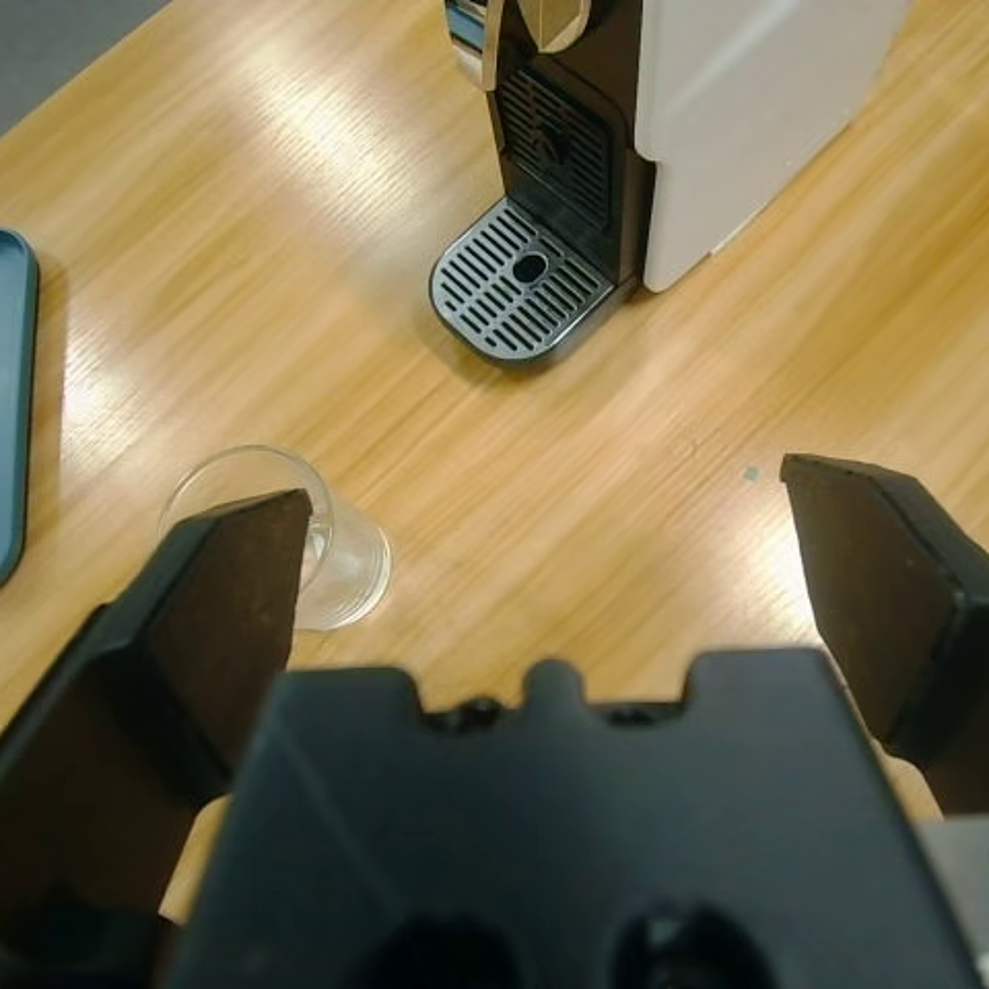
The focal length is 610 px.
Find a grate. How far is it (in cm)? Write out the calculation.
Location: (516, 289)
Edge pixels: (466, 339), (559, 239)
Size in pixels = sqrt((559 - 466)^2 + (339 - 239)^2) = 137 px
Physical size ≈ 7.4 cm
Distance from the camera = focal length * physical size / size in pixels = 610 * 7.4 / 137 = 32.9 cm
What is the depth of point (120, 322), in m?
0.366
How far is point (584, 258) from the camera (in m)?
0.323
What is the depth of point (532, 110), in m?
0.261
